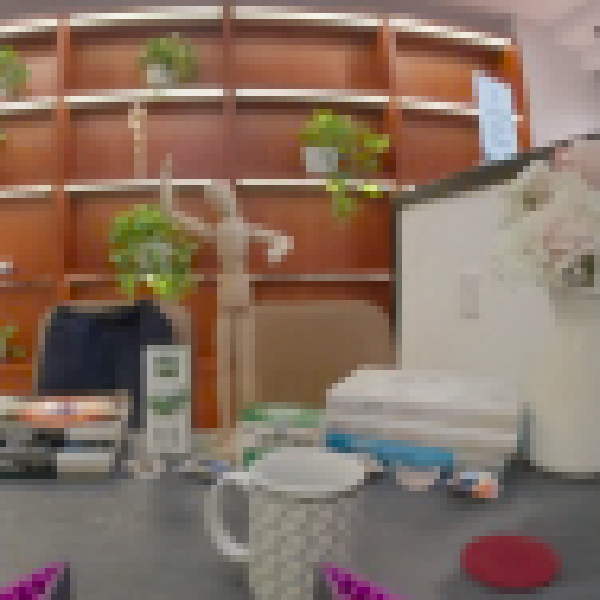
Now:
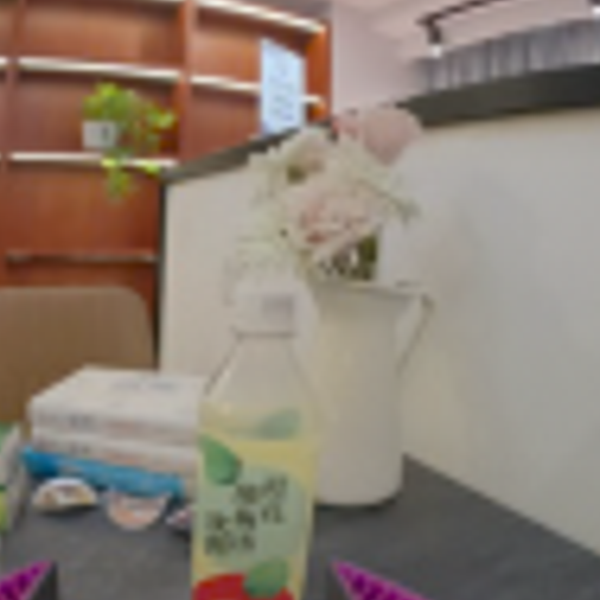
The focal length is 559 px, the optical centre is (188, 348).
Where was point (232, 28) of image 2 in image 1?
[430, 50]
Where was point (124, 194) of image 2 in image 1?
[349, 216]
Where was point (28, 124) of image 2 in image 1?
[251, 151]
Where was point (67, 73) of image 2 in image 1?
[281, 100]
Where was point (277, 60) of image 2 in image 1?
[489, 88]
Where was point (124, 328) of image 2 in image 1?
[368, 338]
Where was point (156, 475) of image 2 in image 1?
[432, 450]
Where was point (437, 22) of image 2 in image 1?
out of view
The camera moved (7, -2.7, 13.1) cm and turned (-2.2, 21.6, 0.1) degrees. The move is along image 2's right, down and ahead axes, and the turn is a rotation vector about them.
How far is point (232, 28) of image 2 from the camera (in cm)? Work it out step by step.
Match in image 1: (430, 50)
Lens distortion: too large to triangulate
Estimated depth ≈ 250.4 cm
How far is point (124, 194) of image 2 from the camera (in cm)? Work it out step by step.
Match in image 1: (349, 216)
Lens distortion: too large to triangulate
Estimated depth ≈ 248.3 cm
